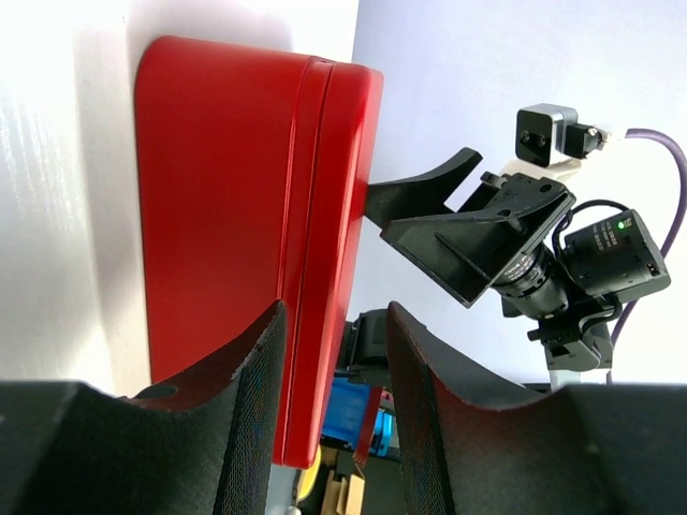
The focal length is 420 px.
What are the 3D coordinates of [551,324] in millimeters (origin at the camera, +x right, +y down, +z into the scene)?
(186, 58, 378)

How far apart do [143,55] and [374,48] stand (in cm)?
60.7

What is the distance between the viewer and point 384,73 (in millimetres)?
681

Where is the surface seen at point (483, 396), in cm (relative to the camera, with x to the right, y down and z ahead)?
(2.2, 2.2, 6.7)

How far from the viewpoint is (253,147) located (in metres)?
0.14

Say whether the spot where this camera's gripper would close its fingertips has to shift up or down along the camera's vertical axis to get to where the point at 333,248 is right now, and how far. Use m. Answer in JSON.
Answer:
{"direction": "up", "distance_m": 0.022}

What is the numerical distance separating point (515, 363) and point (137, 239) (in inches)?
34.12

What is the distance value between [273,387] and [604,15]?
75.4 cm

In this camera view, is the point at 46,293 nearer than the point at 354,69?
Yes

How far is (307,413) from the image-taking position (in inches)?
7.04

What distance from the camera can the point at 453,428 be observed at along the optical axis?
0.06 meters

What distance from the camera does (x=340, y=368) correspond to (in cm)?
50.3

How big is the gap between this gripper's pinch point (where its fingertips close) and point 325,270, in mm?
15

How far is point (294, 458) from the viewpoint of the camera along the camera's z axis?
192 millimetres

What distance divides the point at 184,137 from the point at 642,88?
29.55 inches

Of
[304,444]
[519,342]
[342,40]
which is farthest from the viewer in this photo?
[519,342]

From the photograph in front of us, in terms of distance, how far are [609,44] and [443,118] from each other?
25.8 centimetres

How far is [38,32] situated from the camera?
97 mm

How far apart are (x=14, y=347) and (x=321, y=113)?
106 millimetres

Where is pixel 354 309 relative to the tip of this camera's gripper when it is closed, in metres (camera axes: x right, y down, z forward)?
(0.024, 0.084, 0.721)

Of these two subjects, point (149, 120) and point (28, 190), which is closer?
point (28, 190)

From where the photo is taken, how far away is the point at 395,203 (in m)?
0.35

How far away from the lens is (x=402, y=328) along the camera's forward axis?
0.11m

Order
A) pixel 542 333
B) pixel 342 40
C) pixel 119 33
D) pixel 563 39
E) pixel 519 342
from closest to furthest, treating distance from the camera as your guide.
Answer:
1. pixel 119 33
2. pixel 542 333
3. pixel 342 40
4. pixel 563 39
5. pixel 519 342

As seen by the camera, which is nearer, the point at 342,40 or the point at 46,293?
the point at 46,293

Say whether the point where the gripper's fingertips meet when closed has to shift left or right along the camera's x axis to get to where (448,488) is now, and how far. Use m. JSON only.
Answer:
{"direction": "right", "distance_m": 0.020}

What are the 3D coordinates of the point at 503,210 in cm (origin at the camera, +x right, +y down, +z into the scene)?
(10.3, -3.2, 27.1)
